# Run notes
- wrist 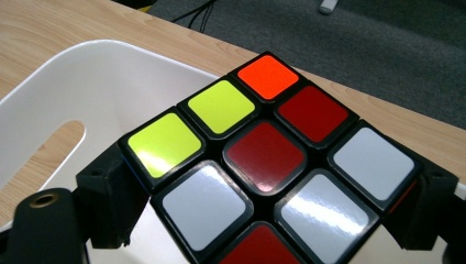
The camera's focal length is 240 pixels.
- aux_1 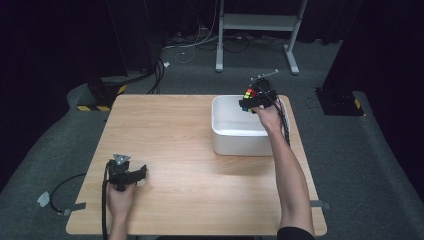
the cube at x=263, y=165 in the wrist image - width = 20 mm
